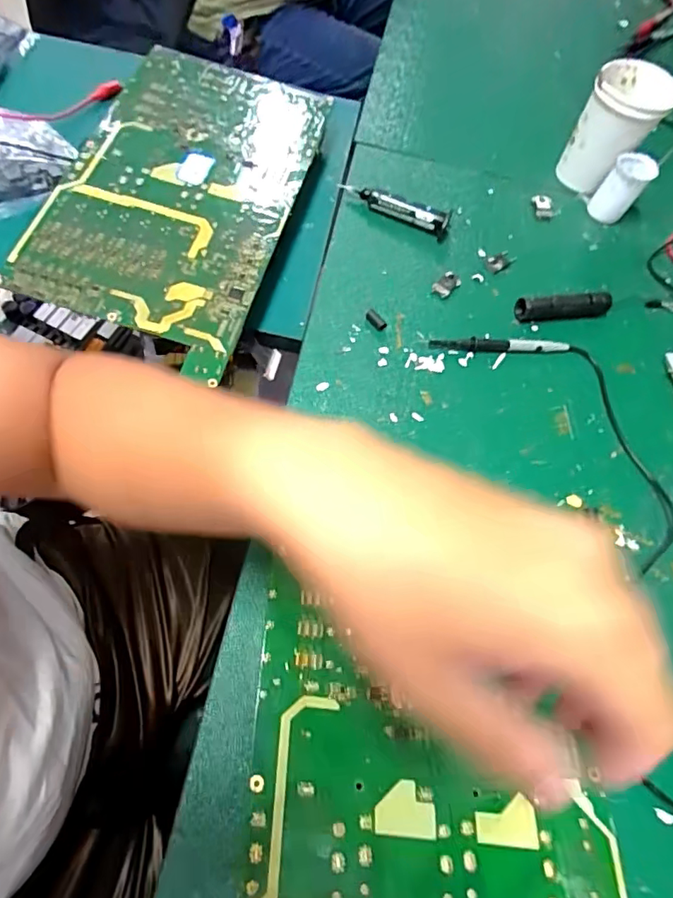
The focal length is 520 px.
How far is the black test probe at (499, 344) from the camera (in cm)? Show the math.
Edges: (428, 343), (571, 348)
Physical size ≈ 12.5 cm
Apparent size = √((571 − 428)² + (348 − 343)²) = 143 px
Distance from the camera = focal length × physical size / apparent size = 520 × 12.5 / 143 = 45.5 cm
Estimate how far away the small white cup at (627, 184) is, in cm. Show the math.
Edges: (647, 154), (592, 219)
Physical size ≈ 8.4 cm
Apparent size = √((647 − 592)² + (219 − 154)²) = 85 px
Distance from the camera = focal length × physical size / apparent size = 520 × 8.4 / 85 = 51.4 cm
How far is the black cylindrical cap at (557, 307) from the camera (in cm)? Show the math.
Edges: (513, 312), (612, 302)
Physical size ≈ 9.0 cm
Apparent size = √((612 − 513)² + (312 − 302)²) = 100 px
Distance from the camera = focal length × physical size / apparent size = 520 × 9.0 / 100 = 46.8 cm
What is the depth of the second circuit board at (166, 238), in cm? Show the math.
Edges: (308, 95), (184, 377)
Physical size ≈ 27.7 cm
Apparent size = √((308 − 184)² + (377 − 95)²) = 308 px
Distance from the camera = focal length × physical size / apparent size = 520 × 27.7 / 308 = 46.8 cm
